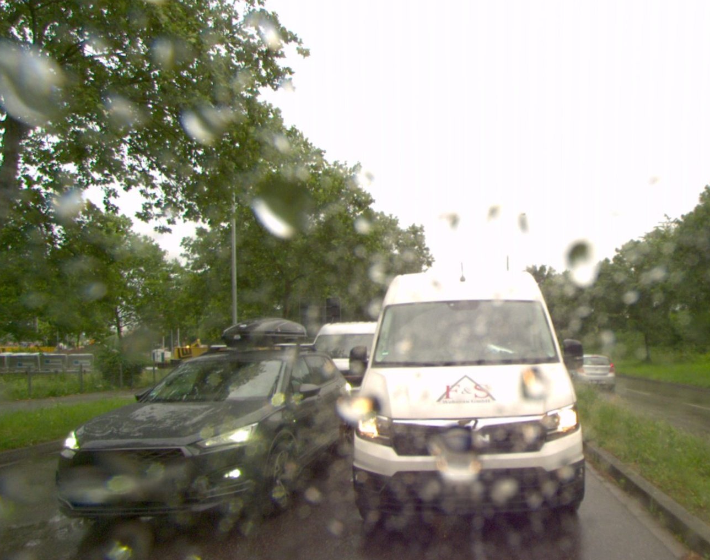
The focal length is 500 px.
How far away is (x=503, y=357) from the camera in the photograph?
4.96m

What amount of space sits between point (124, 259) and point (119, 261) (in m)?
0.14

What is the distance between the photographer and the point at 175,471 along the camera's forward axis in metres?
4.21

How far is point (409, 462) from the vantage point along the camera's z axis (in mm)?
3621

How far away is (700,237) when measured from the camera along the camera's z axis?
829 inches

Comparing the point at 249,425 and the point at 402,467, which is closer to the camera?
the point at 402,467

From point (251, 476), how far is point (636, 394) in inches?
684

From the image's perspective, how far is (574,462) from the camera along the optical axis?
11.6 feet

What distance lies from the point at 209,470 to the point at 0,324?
30032 mm

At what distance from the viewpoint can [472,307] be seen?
5171 millimetres

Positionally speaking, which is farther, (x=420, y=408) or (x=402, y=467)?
(x=420, y=408)

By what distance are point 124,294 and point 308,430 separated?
12.2 m

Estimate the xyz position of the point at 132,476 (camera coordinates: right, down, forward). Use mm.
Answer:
(-1706, 1583, 4318)

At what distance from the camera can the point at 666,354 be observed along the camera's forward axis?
127 feet

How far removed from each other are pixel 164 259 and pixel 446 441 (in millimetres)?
50372

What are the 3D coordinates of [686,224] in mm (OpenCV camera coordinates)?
(15645, -2815, 21458)

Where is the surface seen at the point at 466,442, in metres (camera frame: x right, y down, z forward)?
(0.84, 1.22, 3.57)

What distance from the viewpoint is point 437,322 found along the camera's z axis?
17.0 feet

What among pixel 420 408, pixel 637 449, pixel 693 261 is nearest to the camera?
pixel 420 408

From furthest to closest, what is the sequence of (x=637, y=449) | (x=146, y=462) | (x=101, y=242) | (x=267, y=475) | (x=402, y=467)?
(x=101, y=242), (x=637, y=449), (x=267, y=475), (x=146, y=462), (x=402, y=467)

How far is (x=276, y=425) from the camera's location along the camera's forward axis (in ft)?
17.2

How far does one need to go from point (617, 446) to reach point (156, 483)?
18.5ft

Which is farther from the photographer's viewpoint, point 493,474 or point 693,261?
point 693,261
